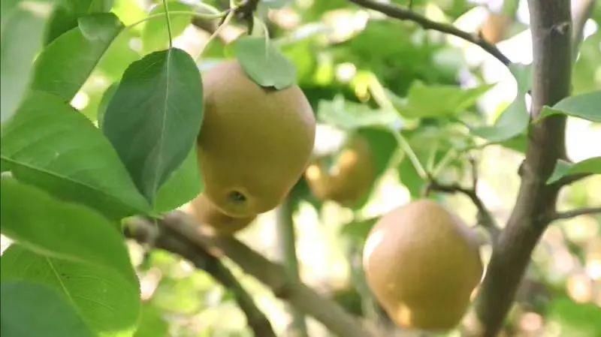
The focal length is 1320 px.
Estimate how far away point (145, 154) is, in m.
0.708
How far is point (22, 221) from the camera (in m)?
0.621
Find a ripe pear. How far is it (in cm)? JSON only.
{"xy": [252, 140], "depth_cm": 80.4}
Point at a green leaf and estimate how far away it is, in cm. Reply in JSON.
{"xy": [155, 117], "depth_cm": 72.4}
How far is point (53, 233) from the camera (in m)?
0.619
